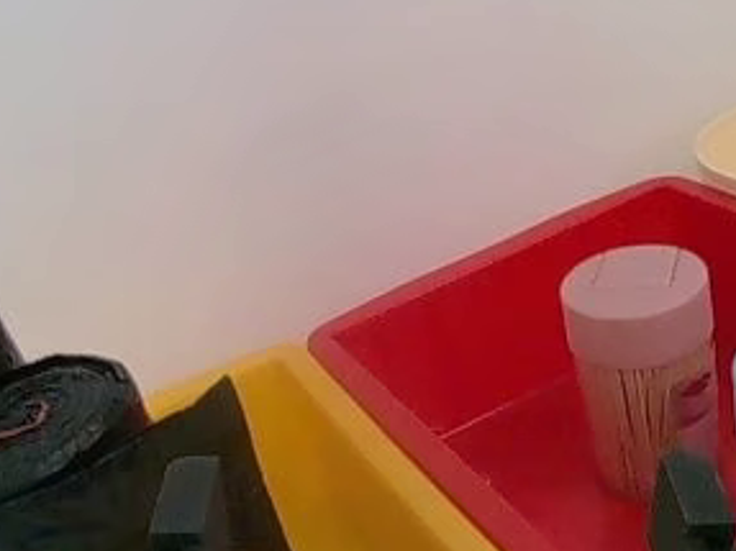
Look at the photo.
**Which is farther from the spot the photo was taken from, the pink-lidded jar at pixel x=639, y=365 or the point at x=542, y=167? Reply in plain English.**
It would be the point at x=542, y=167.

**I want to know how far the point at x=414, y=421 is from the camera. No need to be exact. Reply in plain English.**
Around 32 centimeters.

**which one is more distant the point at x=173, y=547 or the point at x=142, y=129
Reply in plain English.**
The point at x=142, y=129 is deeper.

**How far away from the viewer does the point at x=368, y=293 sit? No need to be exact. Reply in plain English.**
The point at x=368, y=293 sits about 49 centimeters away.

**Give me the range from the camera to the point at x=106, y=303. No need to be exact. Reply in plain English.**
Around 44 centimeters.

**Estimate the camera's range to the point at x=388, y=206. No need to be exact. Reply in plain English.**
It's roughly 48 centimeters from the lens.

**Between the pink-lidded jar at pixel x=639, y=365 and the point at x=173, y=547, how far is it? No need to be exact. Reply in plain English.**
~21 centimeters

